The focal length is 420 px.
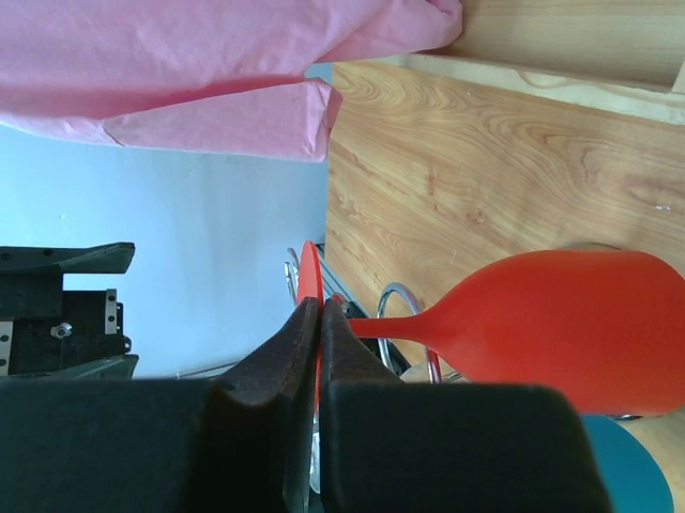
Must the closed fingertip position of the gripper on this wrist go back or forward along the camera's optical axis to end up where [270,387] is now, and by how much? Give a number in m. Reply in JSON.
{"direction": "back", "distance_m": 0.077}

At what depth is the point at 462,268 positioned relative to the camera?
1.610ft

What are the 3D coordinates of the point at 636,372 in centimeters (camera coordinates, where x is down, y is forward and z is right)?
(4.7, 16.1, 11.6)

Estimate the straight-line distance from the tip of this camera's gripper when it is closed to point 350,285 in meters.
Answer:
0.66

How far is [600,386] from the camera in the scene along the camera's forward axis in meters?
0.16

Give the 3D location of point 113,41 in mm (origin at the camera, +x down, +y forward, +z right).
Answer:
(-165, 319, -175)

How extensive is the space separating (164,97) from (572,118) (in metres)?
0.33

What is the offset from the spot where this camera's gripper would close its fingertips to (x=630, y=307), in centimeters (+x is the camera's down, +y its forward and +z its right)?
(0.2, 1.7, 12.4)

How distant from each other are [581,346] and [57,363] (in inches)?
15.85

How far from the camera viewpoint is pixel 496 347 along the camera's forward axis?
0.17 meters

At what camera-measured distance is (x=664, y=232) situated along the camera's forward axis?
0.29 meters

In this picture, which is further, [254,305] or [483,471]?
[254,305]

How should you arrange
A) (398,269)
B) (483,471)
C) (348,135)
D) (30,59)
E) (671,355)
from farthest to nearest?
1. (348,135)
2. (398,269)
3. (30,59)
4. (671,355)
5. (483,471)

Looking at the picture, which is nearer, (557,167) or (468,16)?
(557,167)

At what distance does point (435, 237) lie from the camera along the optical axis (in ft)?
1.75

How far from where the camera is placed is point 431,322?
18.3 centimetres

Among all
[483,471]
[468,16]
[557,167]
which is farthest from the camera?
[468,16]

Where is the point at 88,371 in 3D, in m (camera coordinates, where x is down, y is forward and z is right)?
(0.091, 0.318, -0.194)

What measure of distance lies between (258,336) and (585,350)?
0.93m

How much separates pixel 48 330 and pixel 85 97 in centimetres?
20.6

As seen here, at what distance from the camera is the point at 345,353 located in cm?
9.3

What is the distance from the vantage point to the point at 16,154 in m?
0.65

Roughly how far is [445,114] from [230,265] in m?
0.58

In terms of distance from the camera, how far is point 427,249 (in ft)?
1.81

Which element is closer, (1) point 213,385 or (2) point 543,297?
(1) point 213,385

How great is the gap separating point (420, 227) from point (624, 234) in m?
0.27

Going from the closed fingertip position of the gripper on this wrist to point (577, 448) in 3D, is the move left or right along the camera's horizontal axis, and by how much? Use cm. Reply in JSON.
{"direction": "right", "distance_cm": 2.4}
